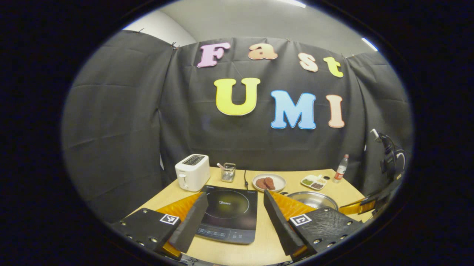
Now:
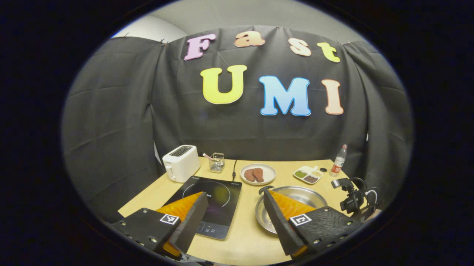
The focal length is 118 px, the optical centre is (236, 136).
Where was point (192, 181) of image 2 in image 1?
[207, 190]
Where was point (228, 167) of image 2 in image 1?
[238, 177]
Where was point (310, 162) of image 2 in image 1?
[314, 171]
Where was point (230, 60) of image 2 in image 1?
[244, 72]
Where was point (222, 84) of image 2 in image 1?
[235, 95]
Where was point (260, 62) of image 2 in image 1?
[272, 76]
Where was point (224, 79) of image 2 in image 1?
[237, 91]
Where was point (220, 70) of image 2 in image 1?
[234, 81]
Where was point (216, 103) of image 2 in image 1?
[228, 114]
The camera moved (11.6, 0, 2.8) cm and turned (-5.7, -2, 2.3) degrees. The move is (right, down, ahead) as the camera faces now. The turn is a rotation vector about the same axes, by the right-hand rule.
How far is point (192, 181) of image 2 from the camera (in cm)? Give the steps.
In image 1: (207, 190)
Lens distortion: too large to triangulate
Depth by eye ~ 56.8 cm
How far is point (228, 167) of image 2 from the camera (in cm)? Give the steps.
In image 1: (238, 177)
Lens distortion: too large to triangulate
Depth by eye ~ 81.7 cm
